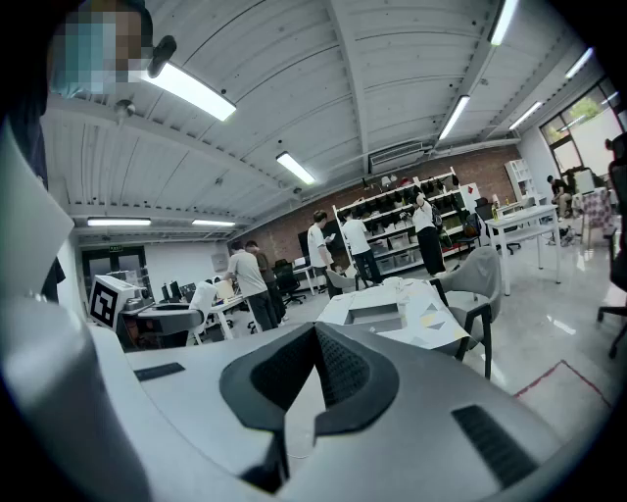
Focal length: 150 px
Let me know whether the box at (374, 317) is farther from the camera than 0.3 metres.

Yes

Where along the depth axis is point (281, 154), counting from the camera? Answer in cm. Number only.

195.0

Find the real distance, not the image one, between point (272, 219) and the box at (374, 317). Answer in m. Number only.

4.501

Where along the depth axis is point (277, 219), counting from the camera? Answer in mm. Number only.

4682

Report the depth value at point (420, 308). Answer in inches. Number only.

23.1

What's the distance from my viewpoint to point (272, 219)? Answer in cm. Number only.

463.6

